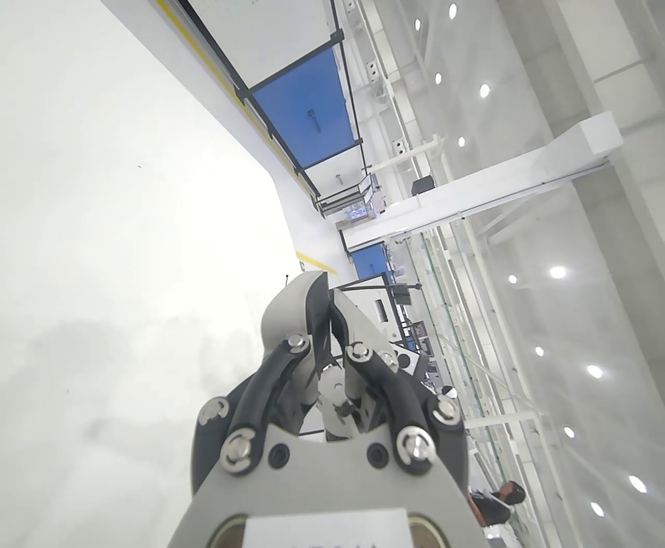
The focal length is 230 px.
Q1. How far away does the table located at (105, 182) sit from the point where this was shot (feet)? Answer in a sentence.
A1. In this image, the depth of the table located at (105, 182) is roughly 0.7 feet.

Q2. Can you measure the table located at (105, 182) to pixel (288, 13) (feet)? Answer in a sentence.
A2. Taking depth into account, the table located at (105, 182) and pixel (288, 13) are 6.4 feet apart.

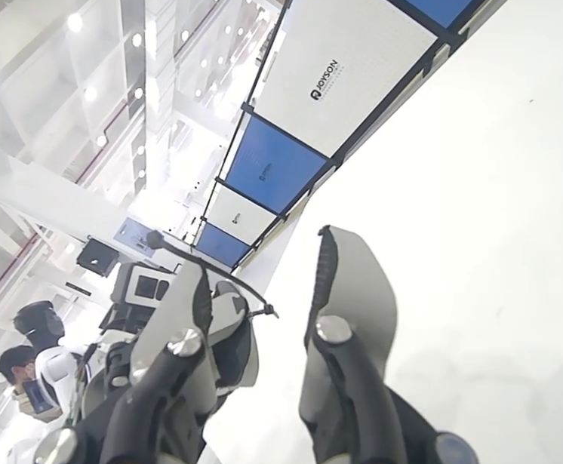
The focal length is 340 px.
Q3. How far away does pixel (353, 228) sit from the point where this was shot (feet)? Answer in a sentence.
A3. In this image, the depth of pixel (353, 228) is roughly 1.5 feet.

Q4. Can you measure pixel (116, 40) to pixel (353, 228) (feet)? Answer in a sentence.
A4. Taking depth into account, pixel (116, 40) and pixel (353, 228) are 15.8 feet apart.

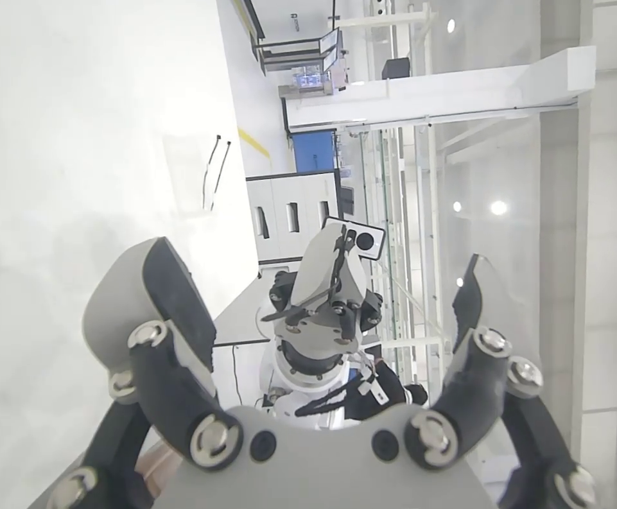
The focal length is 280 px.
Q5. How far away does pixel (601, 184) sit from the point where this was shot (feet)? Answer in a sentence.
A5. In this image, the depth of pixel (601, 184) is roughly 8.0 feet.

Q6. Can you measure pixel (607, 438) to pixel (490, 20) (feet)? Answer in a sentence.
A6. Taking depth into account, pixel (607, 438) and pixel (490, 20) are 15.1 feet apart.

